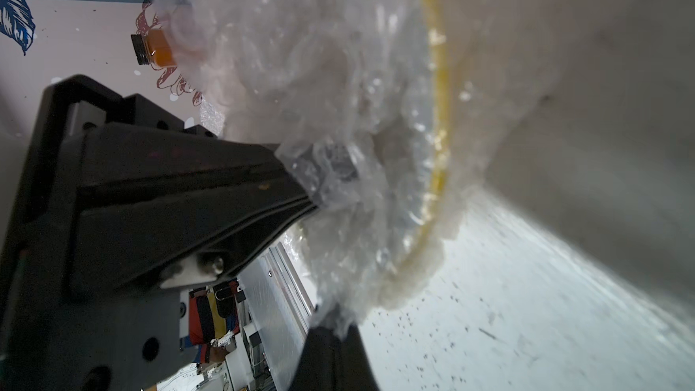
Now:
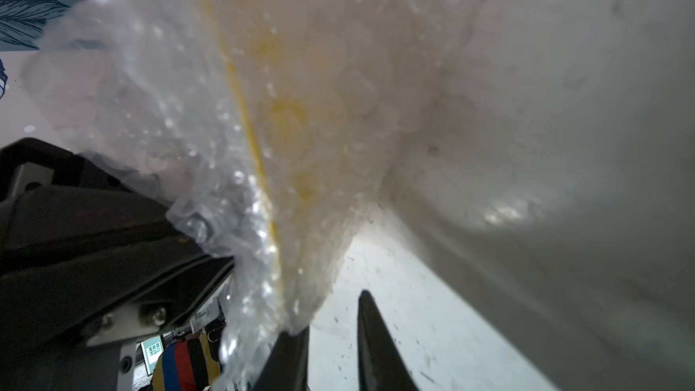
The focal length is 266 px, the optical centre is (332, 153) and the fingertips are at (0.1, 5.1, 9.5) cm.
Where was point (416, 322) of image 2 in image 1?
[483, 281]
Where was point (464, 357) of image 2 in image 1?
[541, 314]
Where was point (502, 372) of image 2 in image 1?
[590, 328]
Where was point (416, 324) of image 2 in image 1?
[483, 282]
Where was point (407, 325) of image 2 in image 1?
[470, 283]
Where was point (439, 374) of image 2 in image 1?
[503, 330]
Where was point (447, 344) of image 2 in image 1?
[520, 301]
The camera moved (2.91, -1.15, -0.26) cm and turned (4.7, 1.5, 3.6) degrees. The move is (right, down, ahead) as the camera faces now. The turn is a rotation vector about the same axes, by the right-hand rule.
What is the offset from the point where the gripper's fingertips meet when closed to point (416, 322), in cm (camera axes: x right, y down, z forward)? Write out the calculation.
Match in image 1: (483, 281)
Lens distortion: small
Without the rotation = (483, 281) rotated by (-4.7, -1.5, -3.6) degrees = (489, 297)
Shift in x = 489 - 416 = 73 px
Pixels from centre = 489 - 332 = 157 px
Depth = (focal length * move right - pixels from centre * move ahead) / shift = (266 * 2.91 - 157 * (-0.26)) / 73 = (774.06 - (-40.82)) / 73 = 814.88 / 73 = 11.2 cm
Right of the camera: about 3.5 cm
Down from the camera: about 6.7 cm
From the fingertips = (right, down, depth) - fingertips = (3.5, 6.7, 11.2) - (0.1, 5.1, 9.5) = (3.4, 1.6, 1.7) cm
Is that point where the fingertips would close? no
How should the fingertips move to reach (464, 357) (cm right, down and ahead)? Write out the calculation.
Match in image 1: (541, 314)
Lens distortion: small
Without the rotation = (541, 314) rotated by (-4.7, -1.5, -3.6) degrees = (551, 328)
Shift in x = 551 - 464 = 87 px
Pixels from centre = 551 - 332 = 219 px
Depth = (focal length * move right - pixels from centre * move ahead) / shift = (266 * 2.91 - 219 * (-0.26)) / 87 = (774.06 - (-56.94)) / 87 = 831 / 87 = 9.6 cm
Right of the camera: about 4.7 cm
Down from the camera: about 6.8 cm
From the fingertips = (right, down, depth) - fingertips = (4.7, 6.8, 9.6) - (0.1, 5.1, 9.5) = (4.6, 1.7, 0.1) cm
Is that point where the fingertips would close? maybe
